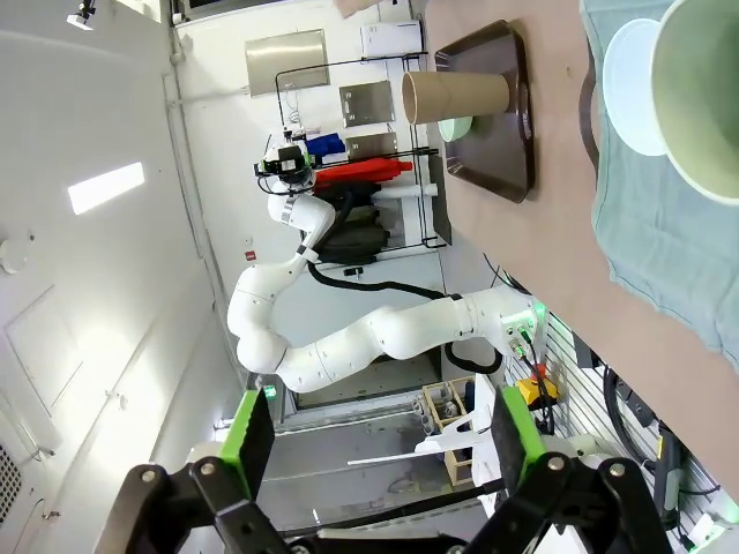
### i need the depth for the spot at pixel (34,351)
Maybe 4.6 feet.

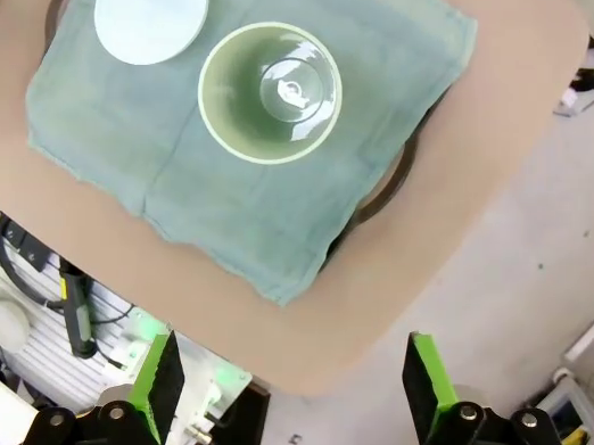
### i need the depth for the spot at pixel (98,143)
Maybe 1.3 feet.

